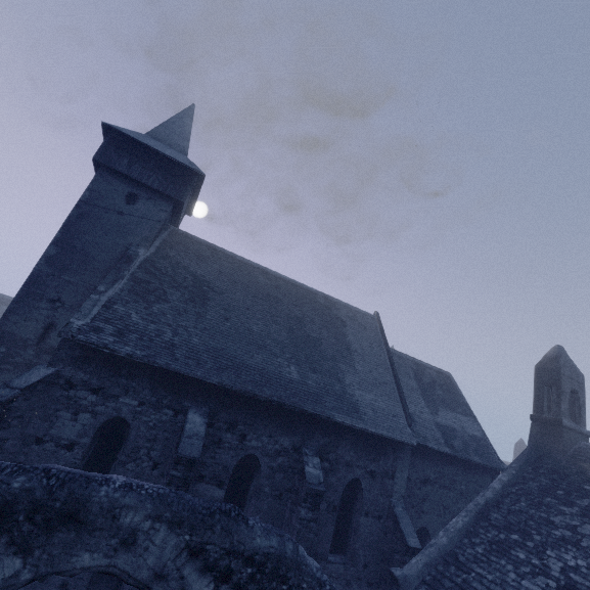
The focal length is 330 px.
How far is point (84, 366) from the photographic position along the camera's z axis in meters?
9.90

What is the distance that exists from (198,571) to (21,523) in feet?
10.2

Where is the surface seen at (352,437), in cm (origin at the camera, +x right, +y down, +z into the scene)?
(224, 552, 1293)

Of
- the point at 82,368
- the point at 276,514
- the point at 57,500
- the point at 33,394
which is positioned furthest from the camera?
the point at 276,514

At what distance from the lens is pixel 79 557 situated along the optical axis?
5.82 m

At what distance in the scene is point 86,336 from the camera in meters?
9.55

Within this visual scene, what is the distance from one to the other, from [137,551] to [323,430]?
24.7ft

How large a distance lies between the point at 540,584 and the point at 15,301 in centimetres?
1831

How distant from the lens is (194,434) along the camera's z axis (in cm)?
1008

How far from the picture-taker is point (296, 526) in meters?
10.6

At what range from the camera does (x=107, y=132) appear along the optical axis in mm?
13696

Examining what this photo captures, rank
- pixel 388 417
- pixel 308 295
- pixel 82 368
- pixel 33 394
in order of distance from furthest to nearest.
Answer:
pixel 308 295 > pixel 388 417 > pixel 82 368 > pixel 33 394

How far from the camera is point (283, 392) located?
12.1 metres

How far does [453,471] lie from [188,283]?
1441 centimetres

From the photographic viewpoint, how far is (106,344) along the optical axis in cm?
971

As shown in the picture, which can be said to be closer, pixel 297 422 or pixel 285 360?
pixel 297 422

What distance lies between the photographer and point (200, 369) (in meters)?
10.9

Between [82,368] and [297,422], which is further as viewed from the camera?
[297,422]

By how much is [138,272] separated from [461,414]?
57.2 ft

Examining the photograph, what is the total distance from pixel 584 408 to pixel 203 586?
53.8 ft

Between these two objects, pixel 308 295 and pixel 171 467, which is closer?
pixel 171 467

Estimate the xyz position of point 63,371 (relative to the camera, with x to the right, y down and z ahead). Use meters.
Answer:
(-6.63, 2.19, 9.64)

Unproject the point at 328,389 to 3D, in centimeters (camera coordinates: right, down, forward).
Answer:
(138, 382, 1345)
